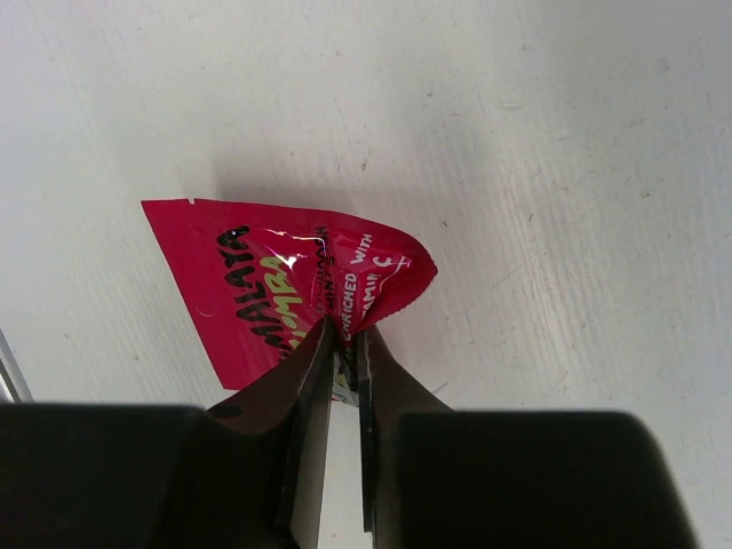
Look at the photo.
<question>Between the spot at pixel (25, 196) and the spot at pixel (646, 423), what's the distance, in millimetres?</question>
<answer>279 millimetres</answer>
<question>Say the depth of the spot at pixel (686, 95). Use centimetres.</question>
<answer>14.3 centimetres</answer>
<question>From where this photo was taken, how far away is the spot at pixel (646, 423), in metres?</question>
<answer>0.169 metres</answer>
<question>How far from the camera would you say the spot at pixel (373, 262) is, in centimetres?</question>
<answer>12.5 centimetres</answer>
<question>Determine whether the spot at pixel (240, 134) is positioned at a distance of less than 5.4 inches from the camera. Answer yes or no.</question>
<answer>No</answer>
